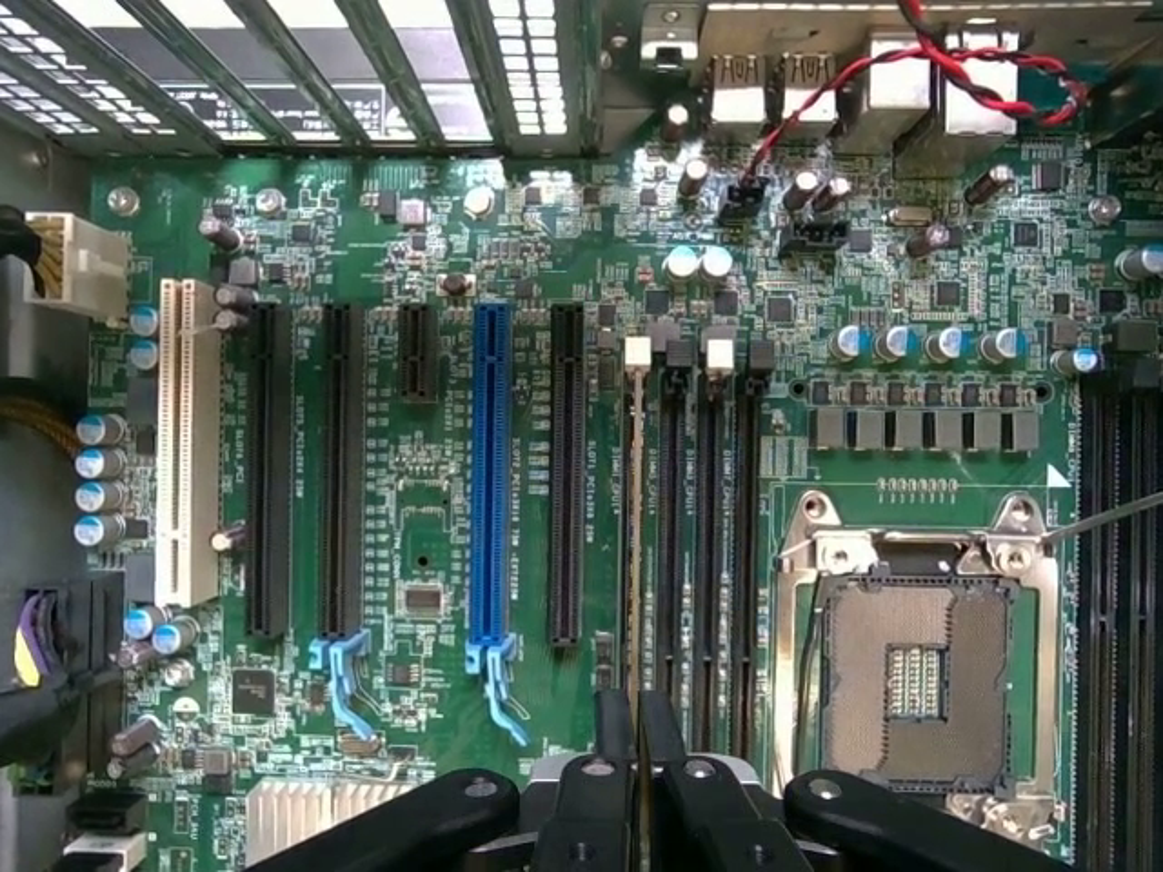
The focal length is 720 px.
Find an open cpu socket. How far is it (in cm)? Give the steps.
Pixel: (918, 665)
Endpoints: (774, 665), (1058, 667)
Size in the image = sqrt((1058 - 774)^2 + (667 - 665)^2) = 284 px
True size: about 7.8 cm
Depth = focal length * true size / size in the image = 720 * 7.8 / 284 = 19.8 cm
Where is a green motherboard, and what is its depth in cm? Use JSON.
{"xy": [420, 255], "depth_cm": 19.9}
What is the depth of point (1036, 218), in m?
0.195
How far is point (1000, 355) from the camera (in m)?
0.188
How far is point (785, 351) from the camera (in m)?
0.196
